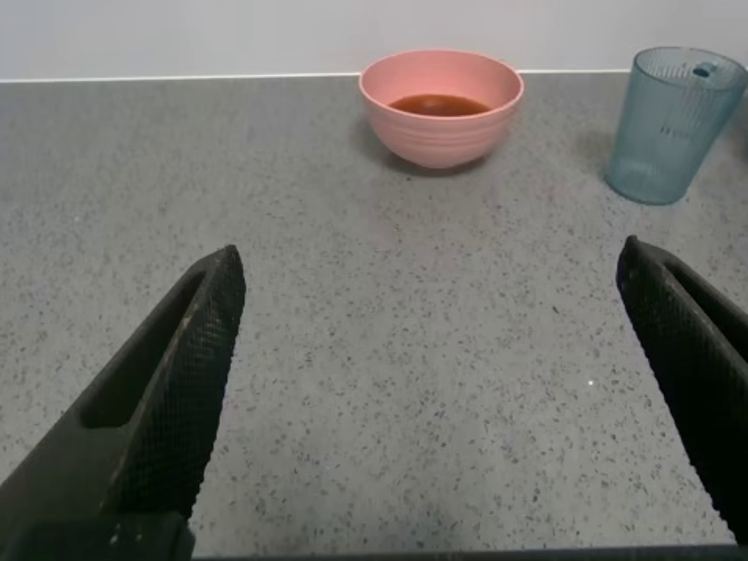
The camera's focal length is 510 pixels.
Locate the liquid in 3D relative to the camera. Output x, y, z in centimeters, where the axes are x right, y down, z forward.
(3.6, -17.9, 51.5)
